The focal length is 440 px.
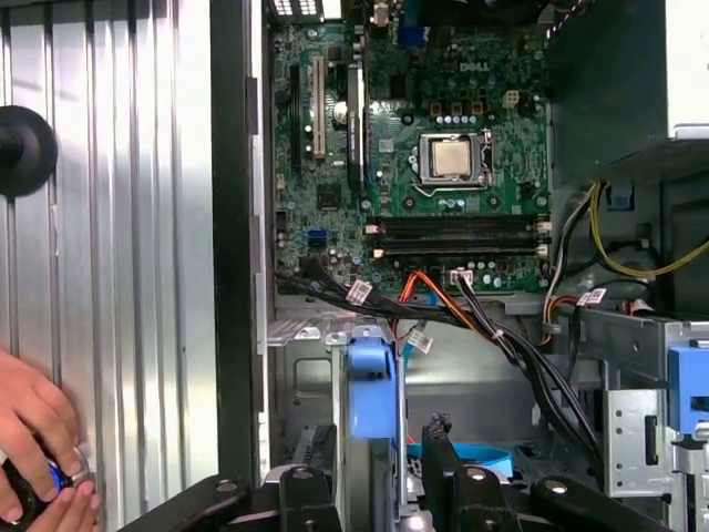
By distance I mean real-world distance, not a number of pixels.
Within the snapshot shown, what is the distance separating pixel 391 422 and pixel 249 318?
3.66 inches

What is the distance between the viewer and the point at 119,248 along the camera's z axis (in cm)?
40.8

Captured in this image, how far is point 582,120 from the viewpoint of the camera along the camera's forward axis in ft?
1.134

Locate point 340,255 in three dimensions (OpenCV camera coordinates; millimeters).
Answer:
(-12, -14, 381)

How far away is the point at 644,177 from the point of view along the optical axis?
0.358 meters

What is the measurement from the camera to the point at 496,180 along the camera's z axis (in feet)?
1.281

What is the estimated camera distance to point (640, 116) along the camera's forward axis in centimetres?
27.2

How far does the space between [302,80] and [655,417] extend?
0.362 meters

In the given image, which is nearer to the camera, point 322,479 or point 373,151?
point 322,479

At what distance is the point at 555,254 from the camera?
395mm

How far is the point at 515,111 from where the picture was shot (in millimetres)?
390

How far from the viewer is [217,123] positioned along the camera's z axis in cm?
23.3

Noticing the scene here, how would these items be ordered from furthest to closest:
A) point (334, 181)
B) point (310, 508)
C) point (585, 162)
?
point (334, 181)
point (585, 162)
point (310, 508)

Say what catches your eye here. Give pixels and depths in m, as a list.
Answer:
- table (133, 277): 0.408 m
- blue-framed disk (372, 387): 0.233 m

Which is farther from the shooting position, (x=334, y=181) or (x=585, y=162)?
(x=334, y=181)

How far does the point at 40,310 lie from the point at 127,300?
0.273 ft

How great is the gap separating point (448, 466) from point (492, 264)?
0.286 m

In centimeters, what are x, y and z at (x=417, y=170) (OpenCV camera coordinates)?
(5.5, -9.0, 38.9)
